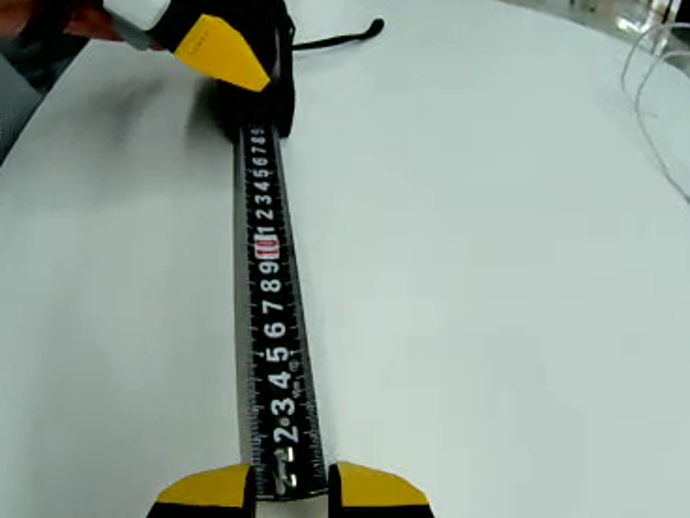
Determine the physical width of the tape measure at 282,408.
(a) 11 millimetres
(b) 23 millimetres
(b) 23 millimetres
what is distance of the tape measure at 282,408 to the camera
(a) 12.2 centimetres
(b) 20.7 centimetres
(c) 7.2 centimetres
(a) 12.2 centimetres
